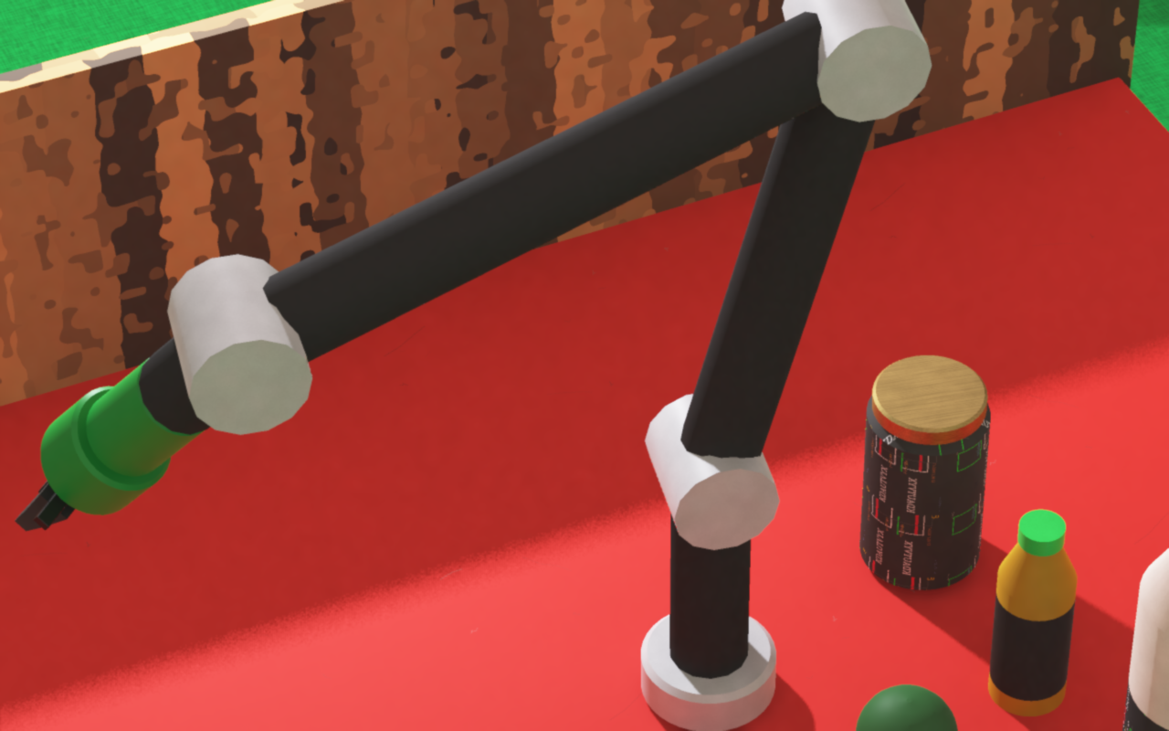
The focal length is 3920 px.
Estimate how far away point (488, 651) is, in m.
2.65
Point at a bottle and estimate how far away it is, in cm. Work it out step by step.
Pixel: (1033, 619)
Edges: (995, 609), (1072, 616)
Apparent span = sqrt((1072 - 995)**2 + (616 - 609)**2) = 77 px
Physical span ~ 5.0 cm
Depth = focal length * physical span / apparent span = 3920 * 5.0 / 77 = 254.5 cm
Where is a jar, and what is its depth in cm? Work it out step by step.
Pixel: (924, 472)
Edges: (919, 590), (931, 355)
Apparent span = sqrt((931 - 919)**2 + (590 - 355)**2) = 235 px
Physical span ~ 16.5 cm
Depth = focal length * physical span / apparent span = 3920 * 16.5 / 235 = 275.2 cm
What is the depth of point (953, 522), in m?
2.64
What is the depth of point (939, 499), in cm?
262.1
